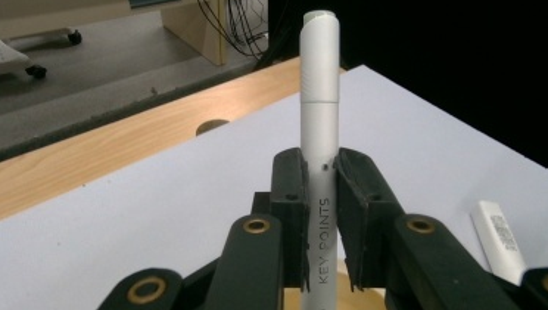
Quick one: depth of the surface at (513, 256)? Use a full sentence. From the viewpoint of this photo, the surface at (513, 256) is 0.240 metres away.
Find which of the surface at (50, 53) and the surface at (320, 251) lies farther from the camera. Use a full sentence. Looking at the surface at (50, 53) and the surface at (320, 251), the one further back is the surface at (50, 53).
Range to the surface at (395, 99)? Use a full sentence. Relative to the camera, the surface at (395, 99) sits at a depth of 0.428 metres.
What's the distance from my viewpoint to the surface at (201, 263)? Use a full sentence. The z-distance from the camera to the surface at (201, 263) is 0.245 metres.
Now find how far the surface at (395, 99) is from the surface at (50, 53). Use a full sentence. The direct distance between the surface at (50, 53) and the surface at (395, 99) works out to 1.753 metres.
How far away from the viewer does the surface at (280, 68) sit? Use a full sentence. The surface at (280, 68) appears at a camera distance of 0.499 metres.
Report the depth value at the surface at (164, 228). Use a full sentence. Seen from the camera, the surface at (164, 228) lies at a depth of 0.265 metres.
